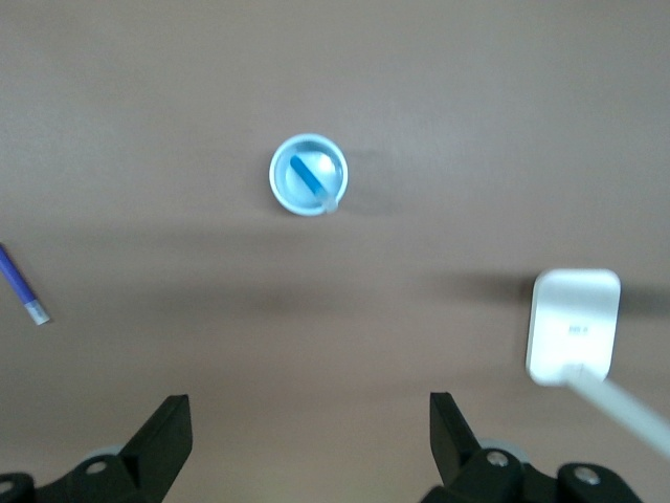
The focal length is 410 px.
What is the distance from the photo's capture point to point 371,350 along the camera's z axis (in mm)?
602

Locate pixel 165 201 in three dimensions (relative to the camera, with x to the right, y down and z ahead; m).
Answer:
(-0.240, -0.072, 0.565)

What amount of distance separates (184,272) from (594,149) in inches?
23.53

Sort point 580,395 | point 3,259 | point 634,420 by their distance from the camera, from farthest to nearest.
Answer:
point 580,395, point 3,259, point 634,420

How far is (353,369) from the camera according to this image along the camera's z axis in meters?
0.608

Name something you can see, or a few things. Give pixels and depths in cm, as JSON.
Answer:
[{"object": "light blue cup", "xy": [277, 178], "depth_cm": 49.5}, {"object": "blue marker", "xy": [306, 176], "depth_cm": 51.9}]

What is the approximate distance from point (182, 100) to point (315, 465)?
0.577 meters

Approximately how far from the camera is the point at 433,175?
1.830 ft

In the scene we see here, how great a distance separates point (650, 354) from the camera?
602mm

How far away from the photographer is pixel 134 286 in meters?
0.586

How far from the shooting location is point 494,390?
61.3 cm

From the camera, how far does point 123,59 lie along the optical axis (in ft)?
1.747

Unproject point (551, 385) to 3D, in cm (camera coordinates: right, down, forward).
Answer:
(32.5, 20.1, 61.1)

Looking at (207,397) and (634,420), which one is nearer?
(634,420)

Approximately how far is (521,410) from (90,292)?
67.1 centimetres

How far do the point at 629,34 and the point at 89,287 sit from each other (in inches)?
32.22

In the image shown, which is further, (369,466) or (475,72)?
(369,466)

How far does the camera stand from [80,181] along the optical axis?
0.561 meters
